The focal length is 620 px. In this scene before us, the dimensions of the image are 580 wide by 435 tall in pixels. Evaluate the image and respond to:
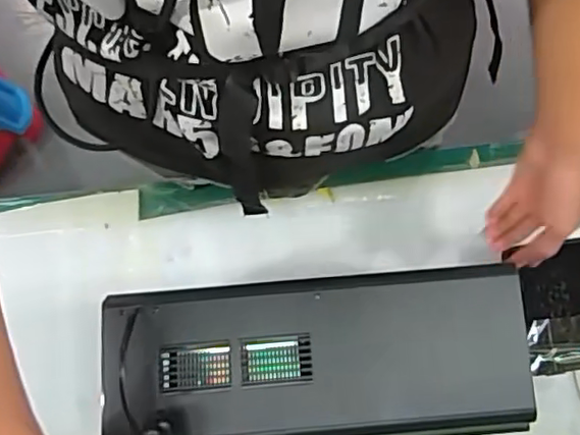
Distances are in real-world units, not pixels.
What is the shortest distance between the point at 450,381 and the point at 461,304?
6.5 cm

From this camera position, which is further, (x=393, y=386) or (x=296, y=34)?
(x=393, y=386)

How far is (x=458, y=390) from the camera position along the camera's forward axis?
0.499 meters

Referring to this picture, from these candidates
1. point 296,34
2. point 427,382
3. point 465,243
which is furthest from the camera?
point 465,243

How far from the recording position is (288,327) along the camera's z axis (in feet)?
1.719

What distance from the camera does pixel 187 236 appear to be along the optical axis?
2.428 feet

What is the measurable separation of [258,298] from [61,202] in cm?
33.7

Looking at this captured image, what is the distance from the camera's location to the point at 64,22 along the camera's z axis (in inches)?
15.29

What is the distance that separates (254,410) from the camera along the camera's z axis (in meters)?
0.513

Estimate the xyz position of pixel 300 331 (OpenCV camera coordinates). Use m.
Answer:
(0.009, 0.096, 0.521)

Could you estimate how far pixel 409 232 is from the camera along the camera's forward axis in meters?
0.718

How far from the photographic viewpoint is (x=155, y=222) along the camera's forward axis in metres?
0.749

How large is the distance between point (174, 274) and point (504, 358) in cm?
39.1

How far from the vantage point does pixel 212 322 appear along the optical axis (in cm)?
52.9

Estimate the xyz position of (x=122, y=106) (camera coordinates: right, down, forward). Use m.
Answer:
(-0.119, -0.080, 0.464)

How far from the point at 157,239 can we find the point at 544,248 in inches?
17.04

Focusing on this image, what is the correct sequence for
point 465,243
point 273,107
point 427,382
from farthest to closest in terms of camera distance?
point 465,243
point 427,382
point 273,107

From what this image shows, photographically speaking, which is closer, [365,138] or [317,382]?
[365,138]

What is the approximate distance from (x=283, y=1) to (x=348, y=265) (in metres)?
0.449

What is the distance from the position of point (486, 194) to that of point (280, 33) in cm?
43.0

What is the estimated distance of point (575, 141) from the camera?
0.482m

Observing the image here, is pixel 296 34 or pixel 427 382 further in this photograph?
pixel 427 382

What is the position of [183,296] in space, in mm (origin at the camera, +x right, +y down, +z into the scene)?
(-88, 67, 536)
